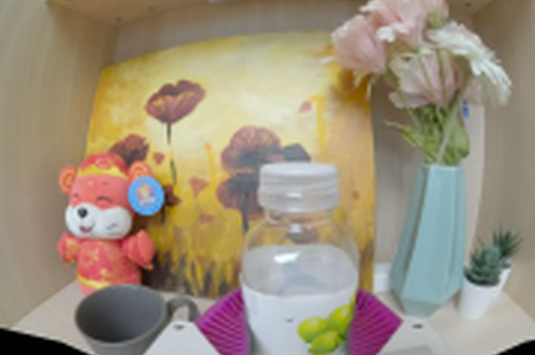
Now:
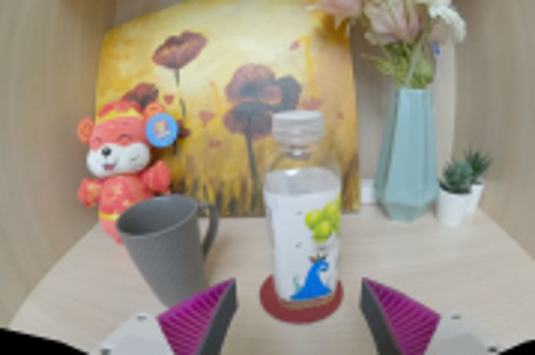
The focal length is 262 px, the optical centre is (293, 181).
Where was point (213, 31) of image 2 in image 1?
[213, 82]
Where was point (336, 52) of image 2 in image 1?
[354, 116]
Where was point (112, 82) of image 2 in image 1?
[103, 127]
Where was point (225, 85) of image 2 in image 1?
[222, 149]
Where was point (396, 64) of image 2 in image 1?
[426, 134]
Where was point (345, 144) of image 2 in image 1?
[359, 230]
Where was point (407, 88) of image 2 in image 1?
[439, 164]
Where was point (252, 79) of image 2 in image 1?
[253, 145]
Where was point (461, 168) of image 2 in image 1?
[491, 256]
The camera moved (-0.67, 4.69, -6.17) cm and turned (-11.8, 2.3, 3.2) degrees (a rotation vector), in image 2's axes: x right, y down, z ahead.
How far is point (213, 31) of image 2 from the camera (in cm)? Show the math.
Same point in image 1: (213, 82)
Lens distortion: too large to triangulate
Depth by eye ≈ 37.7 cm
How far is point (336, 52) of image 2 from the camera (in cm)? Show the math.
Same point in image 1: (354, 116)
Lens distortion: too large to triangulate
Depth by eye ≈ 37.4 cm
